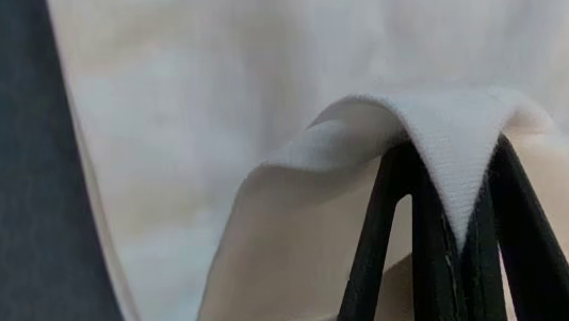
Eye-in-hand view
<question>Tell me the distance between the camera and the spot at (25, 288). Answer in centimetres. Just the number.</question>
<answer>16.8</answer>
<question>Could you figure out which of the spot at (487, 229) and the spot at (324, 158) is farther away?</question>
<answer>spot at (324, 158)</answer>
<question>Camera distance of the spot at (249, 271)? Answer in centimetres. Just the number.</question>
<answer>14.2</answer>
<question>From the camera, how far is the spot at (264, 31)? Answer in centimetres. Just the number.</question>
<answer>17.4</answer>
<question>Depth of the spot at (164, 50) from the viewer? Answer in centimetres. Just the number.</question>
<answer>16.7</answer>
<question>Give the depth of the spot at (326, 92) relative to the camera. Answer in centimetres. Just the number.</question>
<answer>18.1</answer>
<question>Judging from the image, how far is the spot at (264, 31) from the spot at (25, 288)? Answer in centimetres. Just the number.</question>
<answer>8.2</answer>
